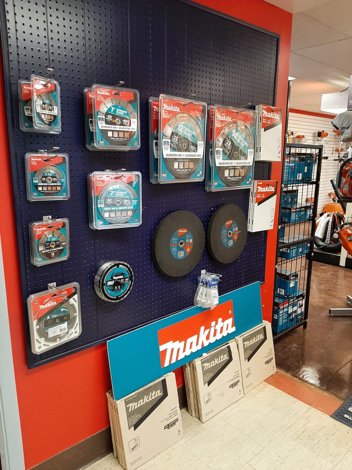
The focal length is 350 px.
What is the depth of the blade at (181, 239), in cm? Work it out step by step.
Endpoints: (178, 210), (178, 277)
Real span ≈ 35.3 cm
Span in pixels = 277 - 210 = 67 px
Depth = focal length · real span / span in pixels = 350 · 35.3 / 67 = 184.4 cm
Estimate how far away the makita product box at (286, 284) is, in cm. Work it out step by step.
Endpoints: (286, 270), (286, 297)
Real span ≈ 22.9 cm
Span in pixels = 297 - 270 = 27 px
Depth = focal length · real span / span in pixels = 350 · 22.9 / 27 = 296.9 cm
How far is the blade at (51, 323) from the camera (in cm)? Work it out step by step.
Endpoints: (50, 283), (50, 349)
Real span ≈ 27.8 cm
Span in pixels = 349 - 283 = 66 px
Depth = focal length · real span / span in pixels = 350 · 27.8 / 66 = 147.4 cm
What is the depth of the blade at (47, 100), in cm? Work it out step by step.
Endpoints: (45, 77), (47, 133)
Real span ≈ 19.2 cm
Span in pixels = √((47 - 45)² + (133 - 77)²) = 56 px
Depth = focal length · real span / span in pixels = 350 · 19.2 / 56 = 120.0 cm
